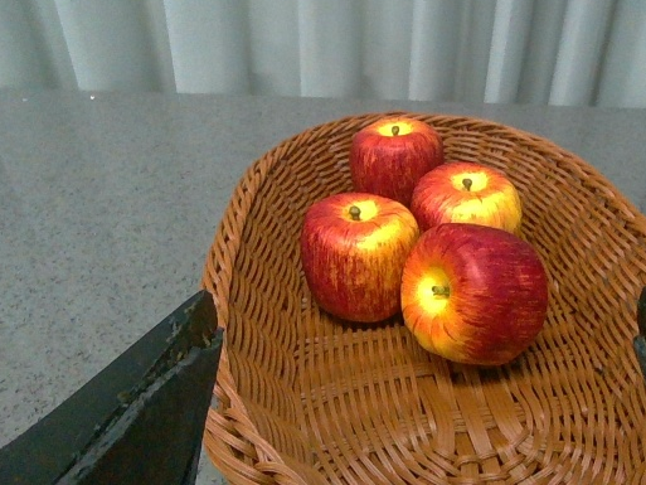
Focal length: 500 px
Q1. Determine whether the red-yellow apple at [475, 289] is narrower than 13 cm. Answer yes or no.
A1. yes

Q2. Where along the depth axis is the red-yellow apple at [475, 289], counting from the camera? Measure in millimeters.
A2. 220 mm

